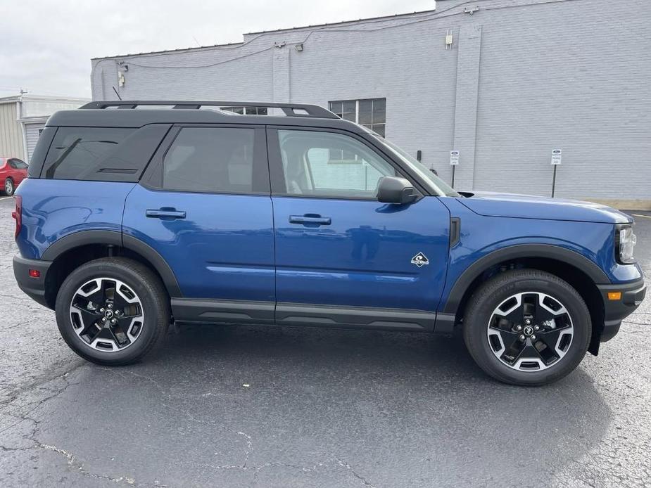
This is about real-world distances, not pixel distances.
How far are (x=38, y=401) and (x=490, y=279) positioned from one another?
317 centimetres

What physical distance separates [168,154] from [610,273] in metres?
3.26

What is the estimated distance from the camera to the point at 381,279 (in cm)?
338

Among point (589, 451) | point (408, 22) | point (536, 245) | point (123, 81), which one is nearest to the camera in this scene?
point (589, 451)

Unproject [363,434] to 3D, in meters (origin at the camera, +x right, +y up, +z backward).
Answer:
(0.22, -1.11, -2.81)

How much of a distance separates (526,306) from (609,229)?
0.75 meters

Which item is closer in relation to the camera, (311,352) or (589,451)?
(589,451)

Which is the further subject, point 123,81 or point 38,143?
point 123,81

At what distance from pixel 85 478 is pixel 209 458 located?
60 cm

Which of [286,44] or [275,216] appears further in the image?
[286,44]

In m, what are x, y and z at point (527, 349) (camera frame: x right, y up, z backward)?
(1.42, -0.74, -3.41)

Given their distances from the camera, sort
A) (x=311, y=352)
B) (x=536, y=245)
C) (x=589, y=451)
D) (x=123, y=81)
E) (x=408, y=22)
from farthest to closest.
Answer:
(x=123, y=81)
(x=408, y=22)
(x=311, y=352)
(x=536, y=245)
(x=589, y=451)

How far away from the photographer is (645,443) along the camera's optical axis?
2.74 metres

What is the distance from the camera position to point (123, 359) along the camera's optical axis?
144 inches

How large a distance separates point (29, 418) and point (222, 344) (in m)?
1.57

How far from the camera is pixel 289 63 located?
17344mm

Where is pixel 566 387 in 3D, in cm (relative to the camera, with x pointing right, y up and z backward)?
(172, -102, -345)

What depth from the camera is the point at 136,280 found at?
3574 millimetres

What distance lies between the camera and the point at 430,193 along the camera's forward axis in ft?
11.2

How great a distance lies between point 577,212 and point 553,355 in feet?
3.32

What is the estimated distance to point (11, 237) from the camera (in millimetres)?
10070

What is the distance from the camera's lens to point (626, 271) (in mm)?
3320

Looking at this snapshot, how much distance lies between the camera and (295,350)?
161 inches
